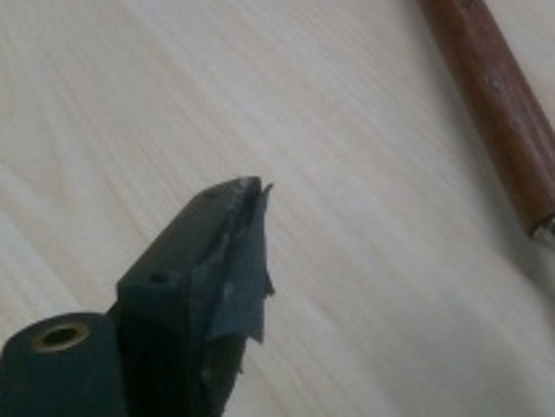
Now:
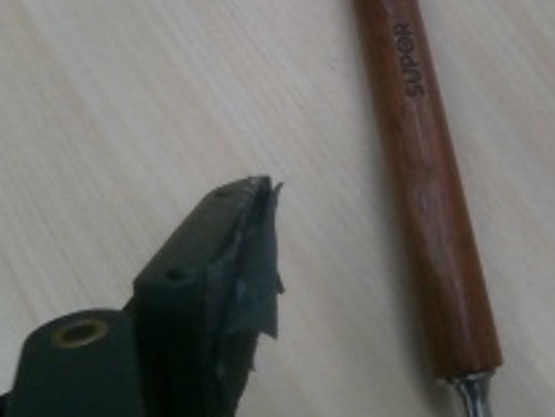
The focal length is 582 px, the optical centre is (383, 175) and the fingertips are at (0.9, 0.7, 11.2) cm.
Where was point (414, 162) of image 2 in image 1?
[480, 54]
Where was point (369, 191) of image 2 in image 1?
[438, 104]
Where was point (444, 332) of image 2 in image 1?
[530, 187]
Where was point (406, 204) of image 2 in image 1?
[479, 90]
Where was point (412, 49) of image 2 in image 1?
out of view
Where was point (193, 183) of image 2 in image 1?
[278, 113]
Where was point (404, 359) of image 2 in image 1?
[493, 239]
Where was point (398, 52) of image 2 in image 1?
out of view
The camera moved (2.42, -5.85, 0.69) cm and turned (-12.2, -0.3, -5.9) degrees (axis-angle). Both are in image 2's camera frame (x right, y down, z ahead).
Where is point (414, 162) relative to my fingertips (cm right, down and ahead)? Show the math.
Same point in image 1: (480, 54)
Lens distortion: small
With the camera's turn undone = (480, 54) rotated by (12.2, 0.3, 5.9) degrees = (509, -71)
Parallax in y = -71 - 162 = -233 px
Pixels from centre = -71 - 175 = -246 px
Depth = (focal length * move down - pixels from centre * move ahead) / parallax = (582 * (-5.85) - (-246) * 0.69) / (-233) = (-3404.7 - (-169.74)) / (-233) = -3234.96 / (-233) = 13.9 cm
Right of the camera = (x - centre x) * depth / focal length = (414 - 383) * 13.9 / 582 = 0.7 cm
Down from the camera = (y - centre y) * depth / focal length = (162 - 175) * 13.9 / 582 = -0.3 cm
Offset = (right, down, depth) - fingertips = (0.7, -0.3, 13.9) - (0.9, 0.7, 11.2) = (-0.2, -1.0, 2.7) cm
Between the fingers? no
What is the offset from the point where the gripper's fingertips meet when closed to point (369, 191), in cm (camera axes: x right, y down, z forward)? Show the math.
Same point in image 1: (438, 104)
Lens distortion: small
With the camera's turn undone = (438, 104) rotated by (12.2, 0.3, 5.9) degrees = (458, -20)
Parallax in y = -20 - 191 = -211 px
Pixels from centre = -20 - 175 = -195 px
Depth = (focal length * move down - pixels from centre * move ahead) / parallax = (582 * (-5.85) - (-195) * 0.69) / (-211) = (-3404.7 - (-134.55)) / (-211) = -3270.15 / (-211) = 15.5 cm
Right of the camera = (x - centre x) * depth / focal length = (369 - 383) * 15.5 / 582 = -0.4 cm
Down from the camera = (y - centre y) * depth / focal length = (191 - 175) * 15.5 / 582 = 0.4 cm
Offset = (right, down, depth) - fingertips = (-0.4, 0.4, 15.5) - (0.9, 0.7, 11.2) = (-1.3, -0.3, 4.3) cm
Between the fingers? no
